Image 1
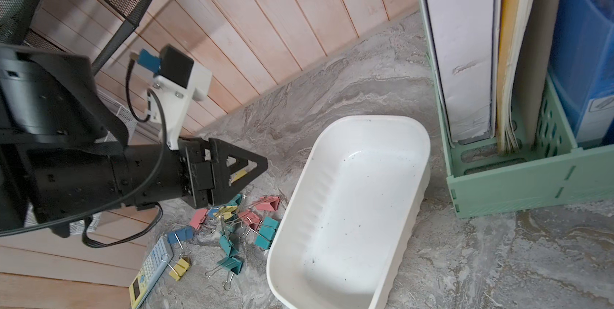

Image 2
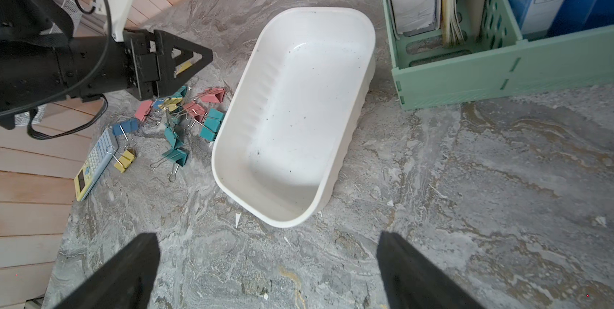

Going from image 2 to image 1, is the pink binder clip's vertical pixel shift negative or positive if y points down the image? positive
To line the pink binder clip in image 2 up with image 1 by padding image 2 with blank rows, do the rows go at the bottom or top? top
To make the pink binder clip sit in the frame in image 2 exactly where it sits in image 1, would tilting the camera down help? no
